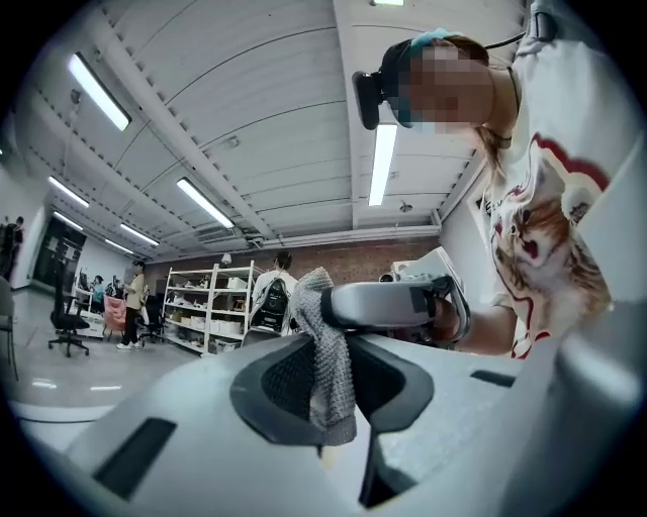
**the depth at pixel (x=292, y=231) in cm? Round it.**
Approx. 374 cm

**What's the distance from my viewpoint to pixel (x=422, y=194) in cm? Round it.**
Approx. 249 cm

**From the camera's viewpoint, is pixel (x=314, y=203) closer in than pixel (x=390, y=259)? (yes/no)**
Yes

